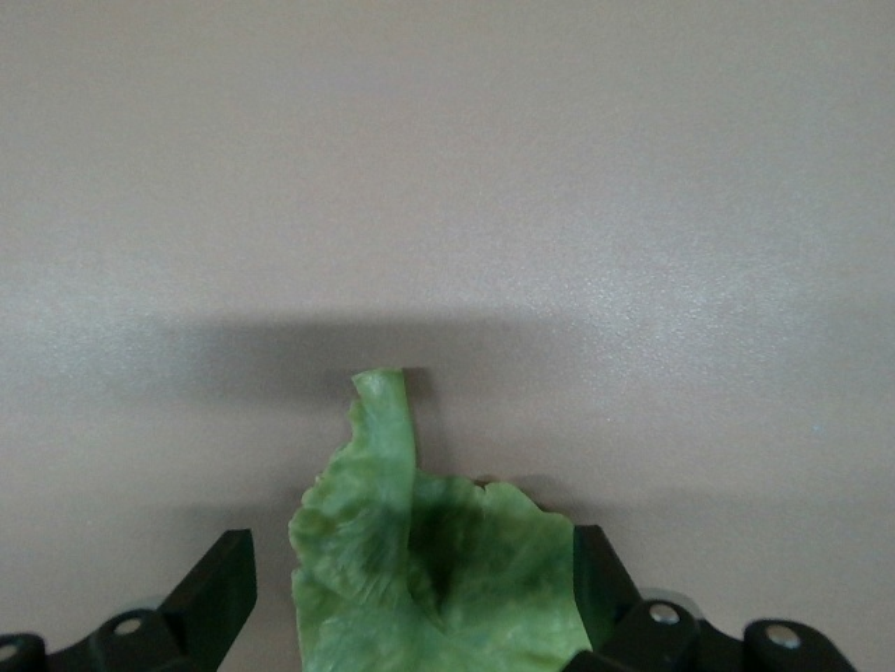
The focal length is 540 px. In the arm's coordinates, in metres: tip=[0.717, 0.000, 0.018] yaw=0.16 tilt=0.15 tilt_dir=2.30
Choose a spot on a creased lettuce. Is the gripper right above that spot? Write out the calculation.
Creased lettuce: at (448, 574)
Spot straight below the gripper: (423, 514)
Error right in the image ≈ 0.008 m
Error up in the image ≈ -0.020 m
Image right, in the arm's axes = (cos(yaw), sin(yaw)) = (cos(0.16), sin(0.16)) = (0.987, 0.159)
Image up, in the arm's axes = (-sin(yaw), cos(yaw)) = (-0.159, 0.987)
Move = error right × image right + error up × image up = 0.008 × (0.987, 0.159) + (-0.020) × (-0.159, 0.987) = (0.011, -0.018) m
Goal = tip + move = (0.717, 0.000) + (0.011, -0.018) = (0.728, -0.018) m
Distance to move = √(0.011² + (-0.018)²) = 0.021 m
Lined up (within 0.02 m)? 0.021 ≥ 0.02, so no
